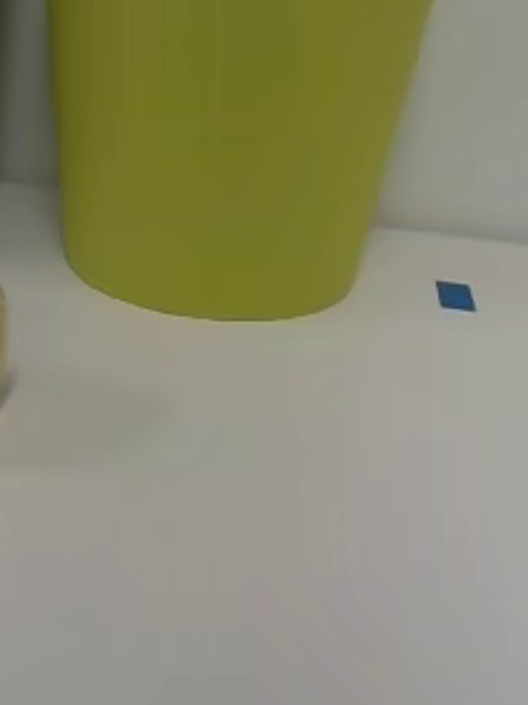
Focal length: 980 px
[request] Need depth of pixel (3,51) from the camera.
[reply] roughly 588 millimeters
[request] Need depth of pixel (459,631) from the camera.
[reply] roughly 292 millimeters
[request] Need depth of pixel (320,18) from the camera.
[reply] roughly 408 millimeters
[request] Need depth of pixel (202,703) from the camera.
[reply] roughly 252 millimeters
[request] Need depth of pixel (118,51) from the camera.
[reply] roughly 419 millimeters
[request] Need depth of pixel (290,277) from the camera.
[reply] roughly 472 millimeters
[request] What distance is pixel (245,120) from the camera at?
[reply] roughly 425 millimeters
